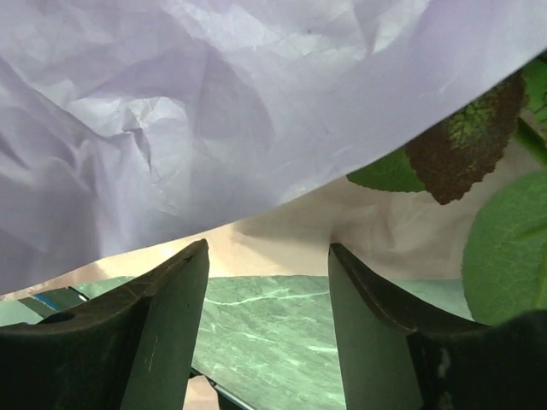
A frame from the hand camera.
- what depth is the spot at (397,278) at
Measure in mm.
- 144 mm or so.
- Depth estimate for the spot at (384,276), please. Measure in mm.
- Its depth is about 146 mm.
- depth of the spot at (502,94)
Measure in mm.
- 62 mm or so.
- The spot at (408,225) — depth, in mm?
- Close to 127 mm.
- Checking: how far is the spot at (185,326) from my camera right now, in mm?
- Roughly 115 mm from the viewpoint.
